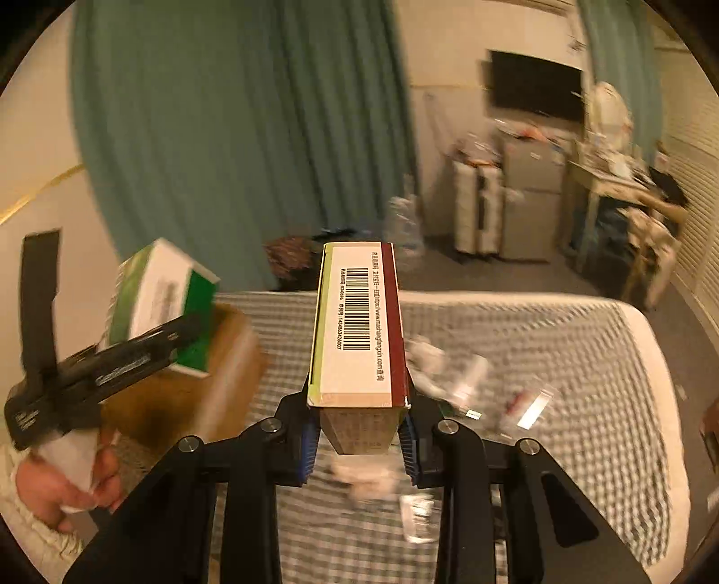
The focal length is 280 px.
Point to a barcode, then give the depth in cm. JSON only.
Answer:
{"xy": [359, 324], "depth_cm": 8.9}

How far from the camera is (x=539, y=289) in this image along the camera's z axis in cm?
132.2

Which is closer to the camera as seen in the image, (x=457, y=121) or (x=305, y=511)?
(x=305, y=511)

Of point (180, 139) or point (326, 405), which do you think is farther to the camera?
point (180, 139)

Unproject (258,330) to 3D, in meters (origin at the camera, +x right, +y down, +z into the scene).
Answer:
(-0.211, 0.060, 0.546)

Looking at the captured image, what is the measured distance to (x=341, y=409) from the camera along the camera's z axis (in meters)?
0.074

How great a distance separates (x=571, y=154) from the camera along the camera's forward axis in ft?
3.900

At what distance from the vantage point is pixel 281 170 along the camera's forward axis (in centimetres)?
165.6

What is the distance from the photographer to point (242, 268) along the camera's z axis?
1295mm

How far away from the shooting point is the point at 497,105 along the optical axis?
1232mm

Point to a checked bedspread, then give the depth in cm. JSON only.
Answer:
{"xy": [561, 359], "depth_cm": 36.5}

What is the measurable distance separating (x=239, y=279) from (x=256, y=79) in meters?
1.277

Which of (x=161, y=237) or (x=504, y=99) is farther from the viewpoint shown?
(x=504, y=99)

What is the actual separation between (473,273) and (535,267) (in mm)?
438

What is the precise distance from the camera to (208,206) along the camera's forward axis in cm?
104.6

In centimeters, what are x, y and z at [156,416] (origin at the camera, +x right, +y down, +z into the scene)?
(-33.1, 18.7, 33.2)

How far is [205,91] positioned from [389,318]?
1.467 metres

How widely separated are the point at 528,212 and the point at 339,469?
1.580 m

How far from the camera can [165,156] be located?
76.9 cm
